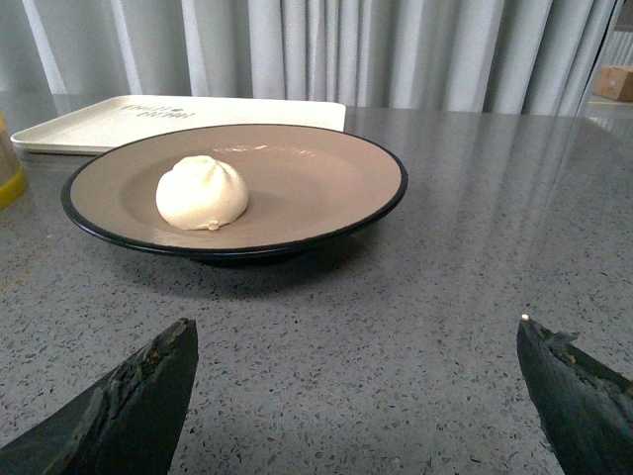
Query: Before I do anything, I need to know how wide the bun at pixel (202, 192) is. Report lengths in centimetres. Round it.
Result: Approx. 6 centimetres.
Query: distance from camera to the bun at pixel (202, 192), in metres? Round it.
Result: Approx. 0.23 metres.
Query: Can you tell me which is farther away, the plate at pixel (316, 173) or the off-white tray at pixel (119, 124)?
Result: The off-white tray.
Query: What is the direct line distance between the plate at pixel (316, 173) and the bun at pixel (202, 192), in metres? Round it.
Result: Approx. 0.11 metres.
